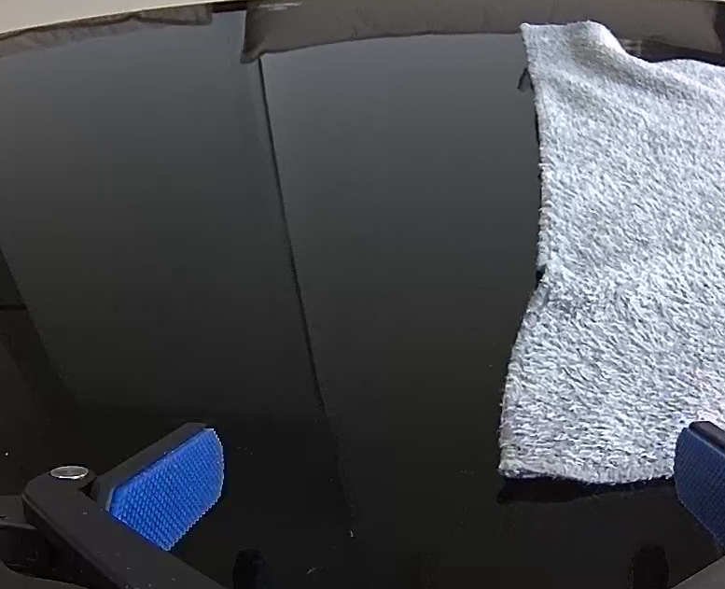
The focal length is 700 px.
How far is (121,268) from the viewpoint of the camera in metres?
0.27

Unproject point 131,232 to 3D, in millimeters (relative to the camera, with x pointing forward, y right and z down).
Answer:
(294, -102, -26)

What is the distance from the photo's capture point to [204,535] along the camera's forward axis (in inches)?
6.92

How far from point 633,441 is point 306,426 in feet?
0.30

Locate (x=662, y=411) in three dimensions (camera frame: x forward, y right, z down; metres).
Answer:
(0.181, 0.083, 0.033)

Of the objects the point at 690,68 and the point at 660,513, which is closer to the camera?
the point at 660,513

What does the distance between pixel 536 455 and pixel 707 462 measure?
64 mm

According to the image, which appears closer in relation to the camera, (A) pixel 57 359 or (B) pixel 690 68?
(A) pixel 57 359

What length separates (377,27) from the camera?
0.47m

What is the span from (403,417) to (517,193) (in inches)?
4.95

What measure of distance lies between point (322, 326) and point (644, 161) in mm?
164

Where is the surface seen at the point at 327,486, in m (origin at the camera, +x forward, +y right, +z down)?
(0.184, -0.010, 0.052)

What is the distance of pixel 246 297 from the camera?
0.823 ft

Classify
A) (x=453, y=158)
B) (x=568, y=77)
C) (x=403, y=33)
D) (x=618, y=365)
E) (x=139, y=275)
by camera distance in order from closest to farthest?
(x=618, y=365), (x=139, y=275), (x=453, y=158), (x=568, y=77), (x=403, y=33)

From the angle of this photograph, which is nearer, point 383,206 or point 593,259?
point 593,259

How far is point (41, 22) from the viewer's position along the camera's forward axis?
0.72 meters

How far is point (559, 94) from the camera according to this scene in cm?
35.2

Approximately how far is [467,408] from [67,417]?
5.06 inches

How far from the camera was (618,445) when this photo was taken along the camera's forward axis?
175mm

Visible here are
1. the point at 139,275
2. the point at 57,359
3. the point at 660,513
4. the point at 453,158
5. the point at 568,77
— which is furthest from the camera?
the point at 568,77

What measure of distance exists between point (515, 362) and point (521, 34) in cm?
31.1

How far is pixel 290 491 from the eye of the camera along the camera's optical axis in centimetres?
18.4

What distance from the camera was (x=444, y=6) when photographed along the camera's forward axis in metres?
0.50
